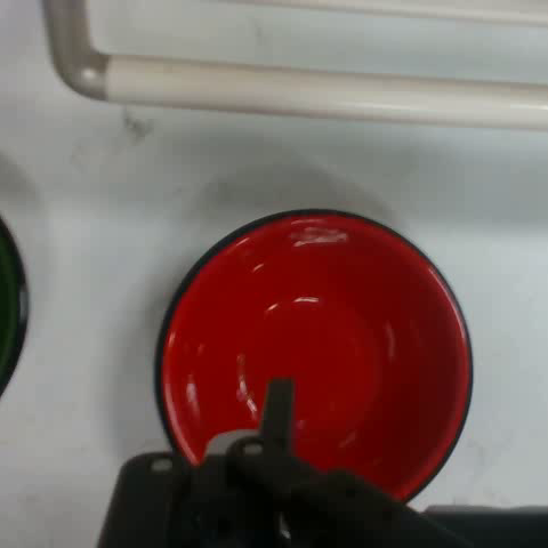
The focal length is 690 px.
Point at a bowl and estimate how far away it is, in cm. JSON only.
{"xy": [317, 341], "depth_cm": 39.2}
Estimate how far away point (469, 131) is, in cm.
42.6
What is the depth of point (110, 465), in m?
0.378
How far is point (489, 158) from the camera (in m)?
0.426
